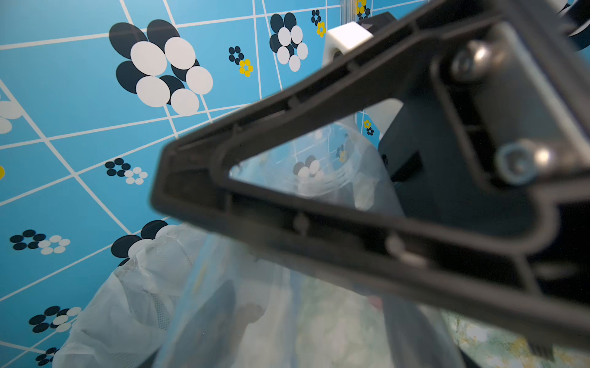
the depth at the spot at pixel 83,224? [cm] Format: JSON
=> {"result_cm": 40.9}
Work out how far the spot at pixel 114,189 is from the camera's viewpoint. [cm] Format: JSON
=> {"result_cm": 42.4}
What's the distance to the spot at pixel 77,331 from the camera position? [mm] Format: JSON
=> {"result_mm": 226}
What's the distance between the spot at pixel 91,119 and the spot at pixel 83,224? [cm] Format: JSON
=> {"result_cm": 19.9}
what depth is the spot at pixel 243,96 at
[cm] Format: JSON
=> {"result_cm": 53.9}
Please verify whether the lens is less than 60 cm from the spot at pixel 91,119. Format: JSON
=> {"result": true}
